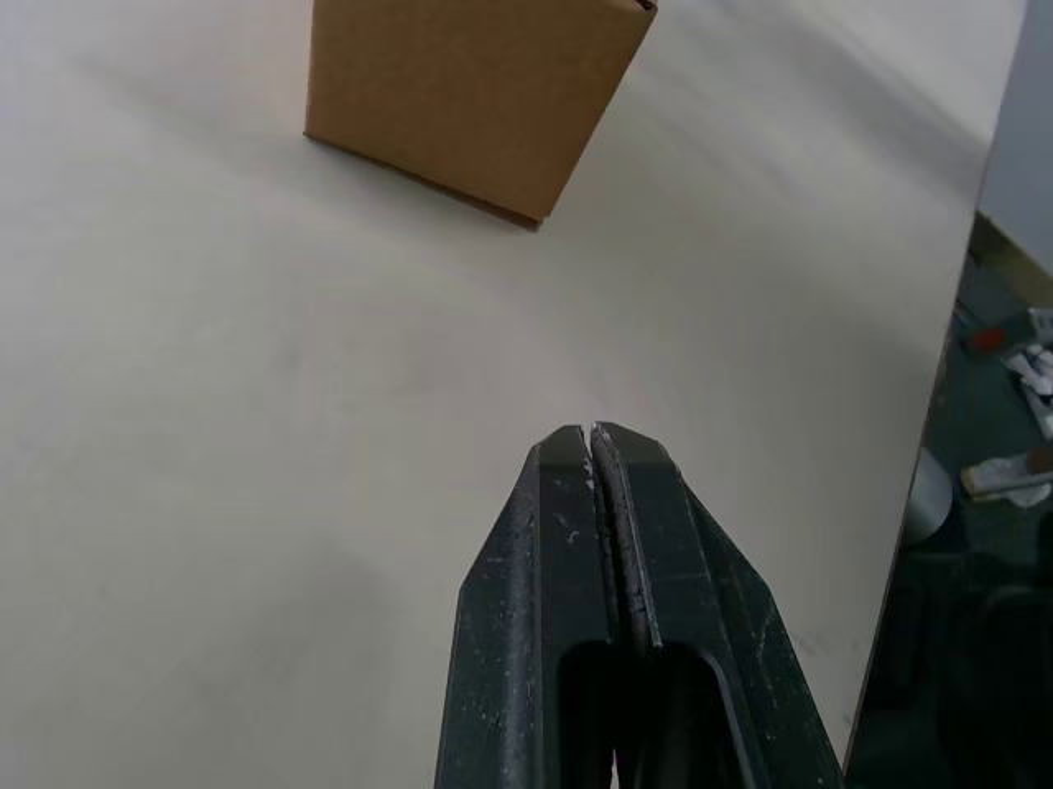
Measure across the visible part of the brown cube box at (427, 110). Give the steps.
Real size ≈ 7.3 cm
Opposite edges: (308, 110), (603, 110)
Size in pixels = 603 − 308 = 295 px
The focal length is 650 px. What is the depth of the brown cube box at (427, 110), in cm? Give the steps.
Depth = focal length × real size / size in pixels = 650 × 7.3 / 295 = 16.1 cm
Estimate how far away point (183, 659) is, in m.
0.104
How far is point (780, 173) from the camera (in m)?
0.253
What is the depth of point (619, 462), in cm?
7.6
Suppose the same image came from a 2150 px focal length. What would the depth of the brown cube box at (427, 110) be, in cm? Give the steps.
Depth = focal length × real size / size in pixels = 2150 × 7.3 / 295 = 53.2 cm
